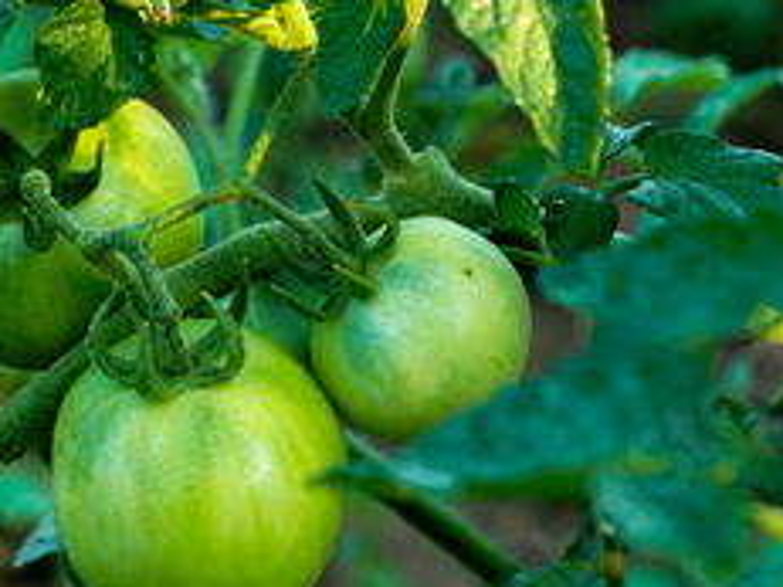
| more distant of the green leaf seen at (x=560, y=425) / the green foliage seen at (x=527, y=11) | the green foliage |
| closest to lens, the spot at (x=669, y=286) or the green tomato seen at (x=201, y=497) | the spot at (x=669, y=286) |
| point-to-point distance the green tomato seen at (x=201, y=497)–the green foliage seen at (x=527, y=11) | 4.8 in |
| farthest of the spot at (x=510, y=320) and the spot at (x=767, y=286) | the spot at (x=510, y=320) |
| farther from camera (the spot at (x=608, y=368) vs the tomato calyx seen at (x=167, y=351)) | the tomato calyx seen at (x=167, y=351) |
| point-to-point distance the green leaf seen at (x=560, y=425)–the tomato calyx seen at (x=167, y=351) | 5.7 in |
